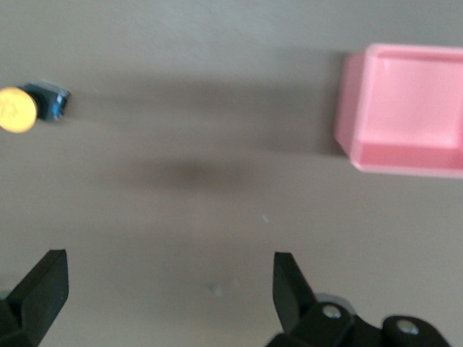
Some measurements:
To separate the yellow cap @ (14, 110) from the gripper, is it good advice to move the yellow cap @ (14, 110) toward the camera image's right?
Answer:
no
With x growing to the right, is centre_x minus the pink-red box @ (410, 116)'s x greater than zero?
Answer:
no
